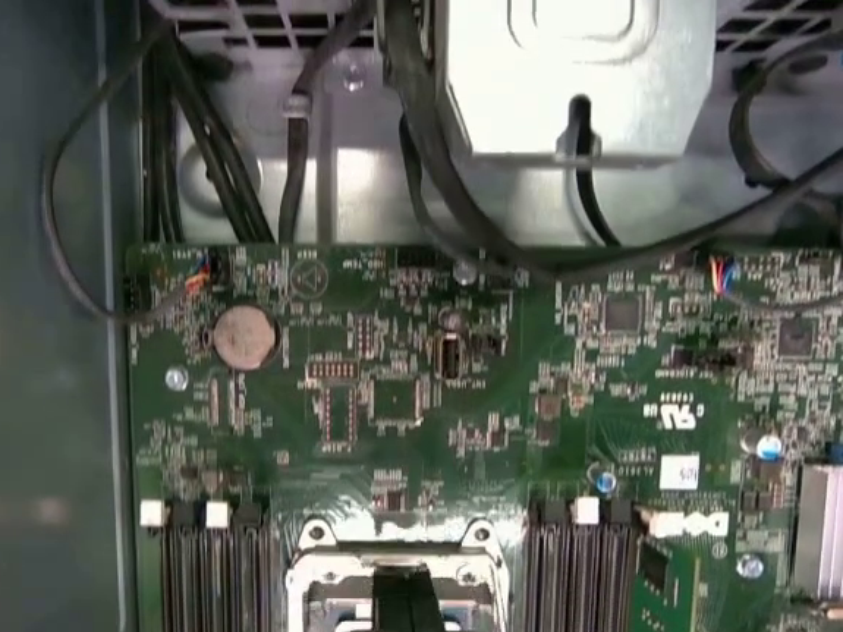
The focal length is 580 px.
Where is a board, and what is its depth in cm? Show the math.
Pixel: (405, 399)
Opposite edges: (132, 466), (798, 477)
Apparent span = sqrt((798 - 132)^2 + (477 - 466)^2) = 666 px
Actual span ≈ 22.5 cm
Distance from the camera = focal length * actual span / apparent span = 580 * 22.5 / 666 = 19.6 cm
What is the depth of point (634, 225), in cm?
19.8
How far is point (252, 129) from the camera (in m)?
0.201
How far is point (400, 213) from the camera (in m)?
0.200
